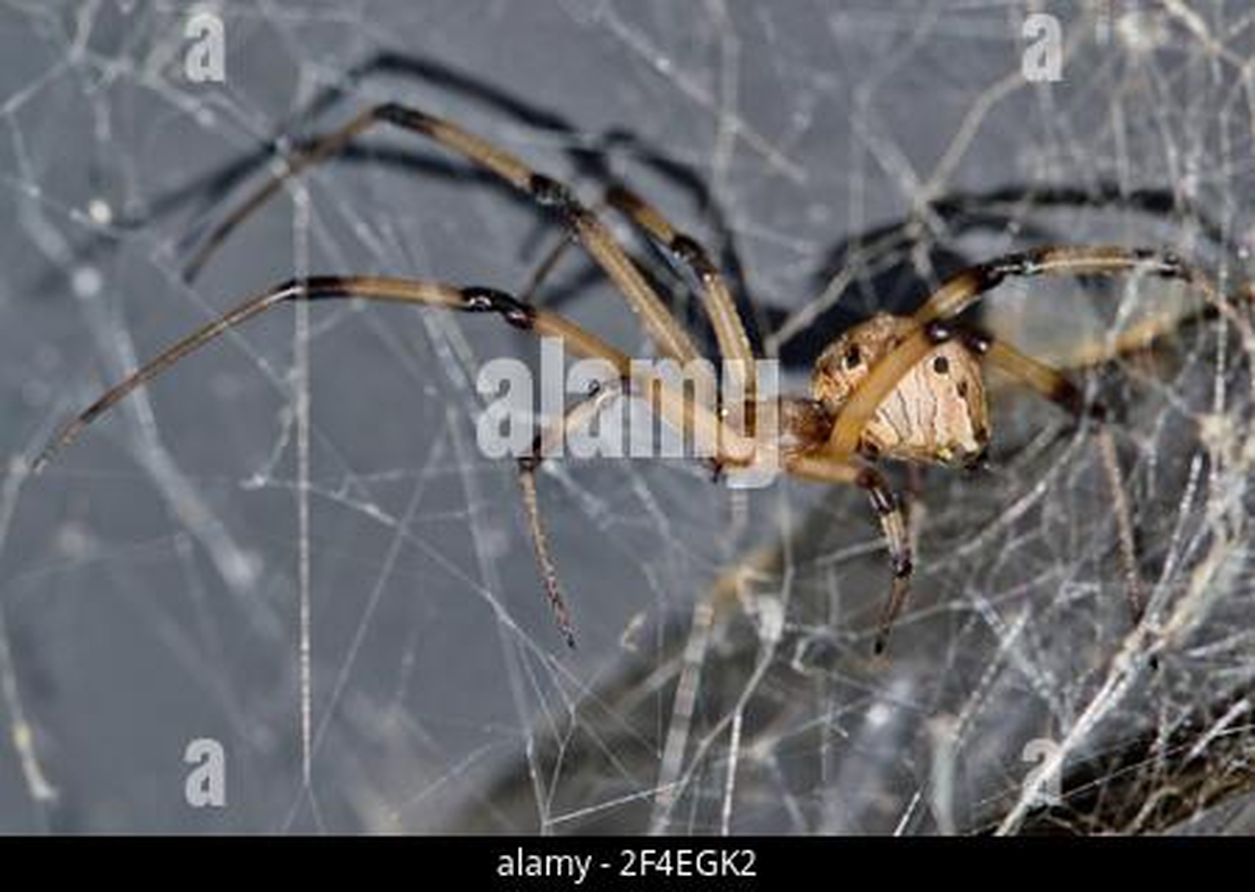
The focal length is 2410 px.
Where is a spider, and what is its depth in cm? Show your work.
Location: (812, 430)
Edge pixels: (193, 271), (1231, 313)
Apparent span = sqrt((1231 - 193)^2 + (313 - 271)^2) = 1039 px
Physical span ≈ 3.3 cm
Distance from the camera = focal length * physical span / apparent span = 2410 * 3.3 / 1039 = 7.7 cm
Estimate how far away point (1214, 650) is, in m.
0.07
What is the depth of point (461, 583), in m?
0.09
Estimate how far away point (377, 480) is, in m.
0.09
